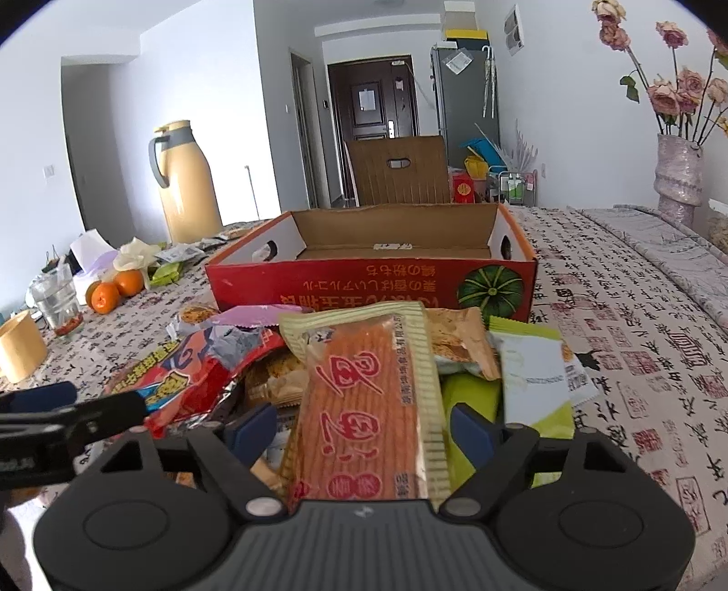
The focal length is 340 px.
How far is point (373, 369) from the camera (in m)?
0.184
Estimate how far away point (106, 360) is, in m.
0.320
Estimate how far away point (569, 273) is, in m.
0.382
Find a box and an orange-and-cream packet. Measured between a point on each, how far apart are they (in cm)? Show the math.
Box: at (418, 241), depth: about 48.8 cm
Orange-and-cream packet: at (370, 429), depth: about 16.3 cm
Offset across the image: about 19.6 cm
Depth offset = 48.8 - 16.3 = 32.5 cm
Distance = sqrt(offset across the image^2 + depth offset^2) = sqrt(19.6^2 + 32.5^2) = 38.0 cm
